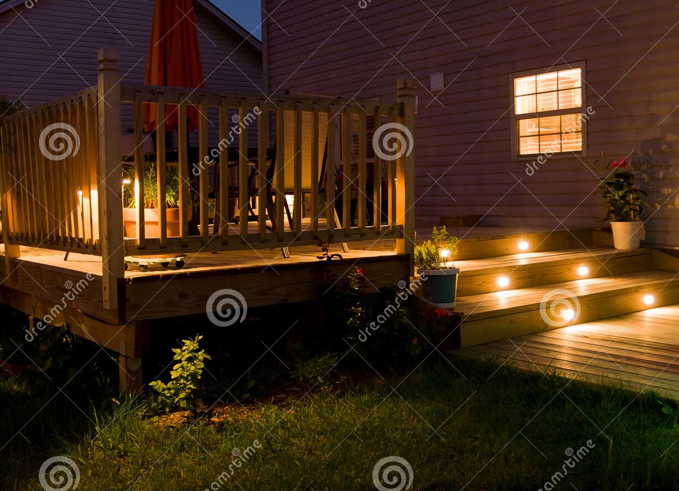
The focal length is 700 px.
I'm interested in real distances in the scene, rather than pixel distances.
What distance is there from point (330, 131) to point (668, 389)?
2.21 metres

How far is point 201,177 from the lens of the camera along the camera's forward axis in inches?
140

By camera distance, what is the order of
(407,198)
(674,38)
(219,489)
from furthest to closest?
(674,38)
(407,198)
(219,489)

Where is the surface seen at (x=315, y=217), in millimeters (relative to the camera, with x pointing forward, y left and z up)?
(4066, 141, 163)

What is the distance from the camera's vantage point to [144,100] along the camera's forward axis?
3371 mm

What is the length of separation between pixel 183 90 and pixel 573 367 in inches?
98.4

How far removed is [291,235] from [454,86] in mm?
5171

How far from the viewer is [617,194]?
6737 millimetres

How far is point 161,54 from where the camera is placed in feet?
15.7

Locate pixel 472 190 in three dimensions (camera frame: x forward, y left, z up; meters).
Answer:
(8.35, -1.56, 0.65)

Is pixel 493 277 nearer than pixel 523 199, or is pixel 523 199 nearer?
pixel 493 277

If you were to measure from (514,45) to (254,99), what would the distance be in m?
5.02

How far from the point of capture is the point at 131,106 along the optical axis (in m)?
13.0

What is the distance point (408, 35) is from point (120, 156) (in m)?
6.45

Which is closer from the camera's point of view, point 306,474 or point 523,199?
point 306,474

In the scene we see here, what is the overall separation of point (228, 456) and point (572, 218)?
5440 millimetres

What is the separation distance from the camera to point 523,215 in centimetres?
786

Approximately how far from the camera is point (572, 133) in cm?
765

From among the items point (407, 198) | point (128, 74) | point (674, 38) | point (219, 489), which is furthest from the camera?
point (128, 74)

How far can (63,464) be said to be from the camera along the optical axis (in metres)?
2.89

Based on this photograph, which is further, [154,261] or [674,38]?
[674,38]

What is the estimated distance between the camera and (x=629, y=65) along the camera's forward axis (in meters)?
6.97

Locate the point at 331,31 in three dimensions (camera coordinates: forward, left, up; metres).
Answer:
(9.92, 0.11, 3.03)
